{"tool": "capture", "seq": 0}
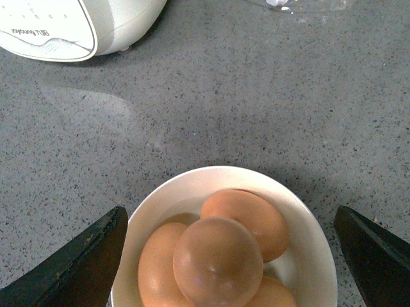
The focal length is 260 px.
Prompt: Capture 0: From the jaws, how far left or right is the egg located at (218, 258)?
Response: 0.3 cm to the left.

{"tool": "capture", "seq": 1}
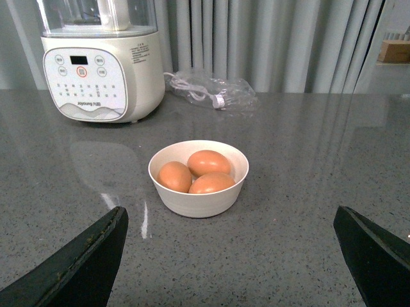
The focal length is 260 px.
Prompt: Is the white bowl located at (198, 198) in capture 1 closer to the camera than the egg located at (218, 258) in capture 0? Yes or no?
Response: No.

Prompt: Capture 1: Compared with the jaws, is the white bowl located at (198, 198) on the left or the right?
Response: Left.

